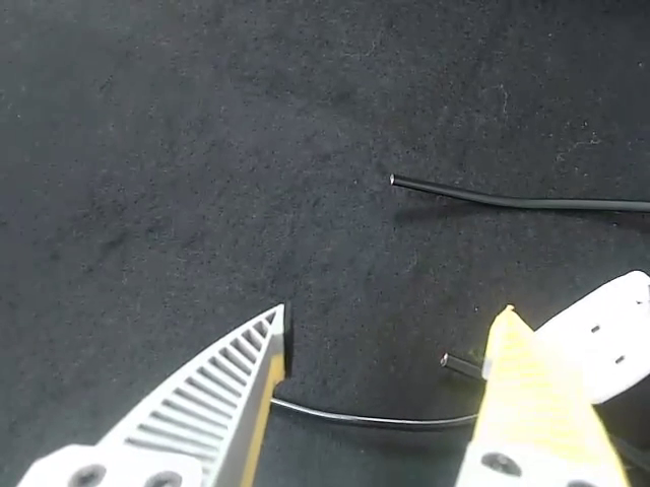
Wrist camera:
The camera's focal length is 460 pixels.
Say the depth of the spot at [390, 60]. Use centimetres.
Somewhere near 23.6 centimetres.

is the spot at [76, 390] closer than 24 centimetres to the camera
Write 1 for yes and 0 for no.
1

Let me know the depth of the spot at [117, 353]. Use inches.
About 7.4 inches.

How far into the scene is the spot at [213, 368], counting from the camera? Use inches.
3.8 inches or so.

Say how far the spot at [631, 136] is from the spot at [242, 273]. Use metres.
I get 0.184 metres.

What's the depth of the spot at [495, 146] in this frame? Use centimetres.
Approximately 21.1 centimetres.

